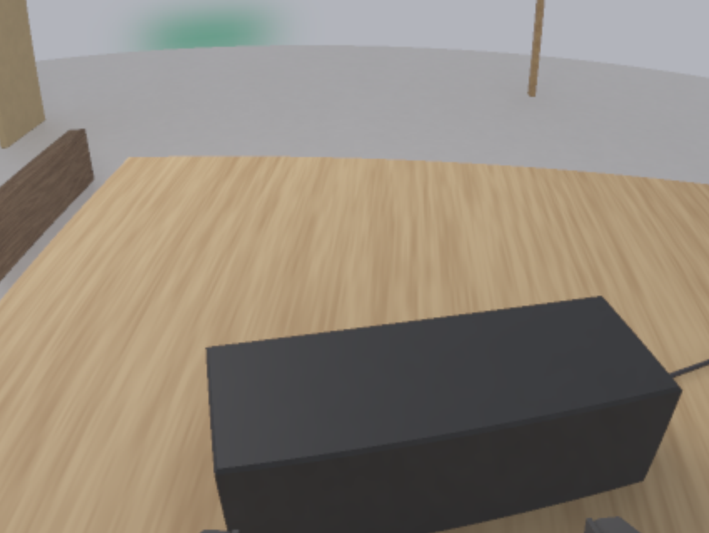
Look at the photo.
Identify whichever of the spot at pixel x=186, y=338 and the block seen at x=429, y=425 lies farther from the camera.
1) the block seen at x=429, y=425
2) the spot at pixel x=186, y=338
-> 2) the spot at pixel x=186, y=338
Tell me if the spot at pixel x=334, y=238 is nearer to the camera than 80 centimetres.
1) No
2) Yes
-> 2) Yes
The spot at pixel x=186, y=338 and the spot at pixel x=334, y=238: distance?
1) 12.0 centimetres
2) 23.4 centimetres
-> 1) 12.0 centimetres
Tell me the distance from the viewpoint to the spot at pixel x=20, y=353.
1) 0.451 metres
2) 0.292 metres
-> 2) 0.292 metres
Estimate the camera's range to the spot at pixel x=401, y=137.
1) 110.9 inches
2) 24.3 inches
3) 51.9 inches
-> 1) 110.9 inches
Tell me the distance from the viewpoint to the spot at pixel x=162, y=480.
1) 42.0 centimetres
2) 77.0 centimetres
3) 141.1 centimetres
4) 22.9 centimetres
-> 4) 22.9 centimetres
